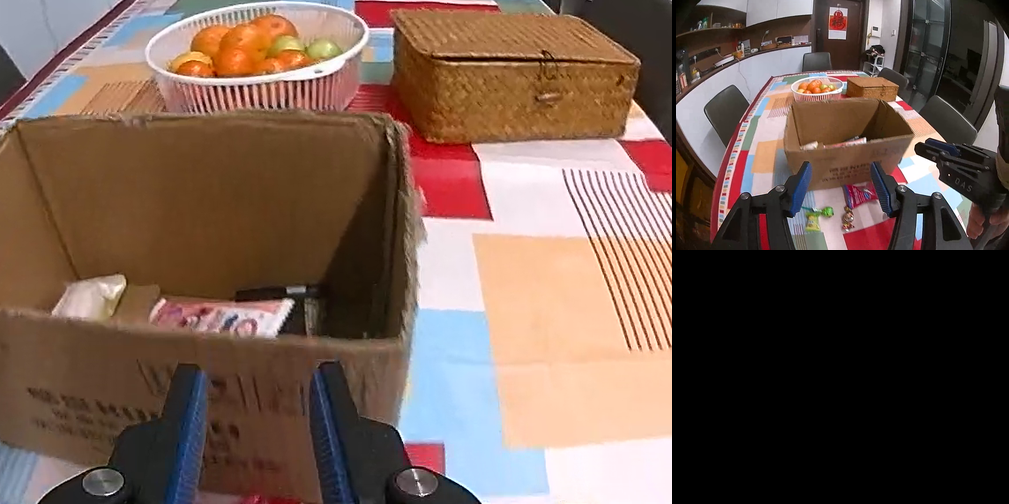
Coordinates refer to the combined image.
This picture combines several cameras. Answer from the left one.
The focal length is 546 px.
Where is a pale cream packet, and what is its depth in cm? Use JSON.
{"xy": [93, 296], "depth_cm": 34.5}
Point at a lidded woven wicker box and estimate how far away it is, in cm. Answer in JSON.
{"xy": [512, 73], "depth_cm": 45.8}
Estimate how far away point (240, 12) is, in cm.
69.7
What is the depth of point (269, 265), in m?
0.342
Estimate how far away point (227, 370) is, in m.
0.178
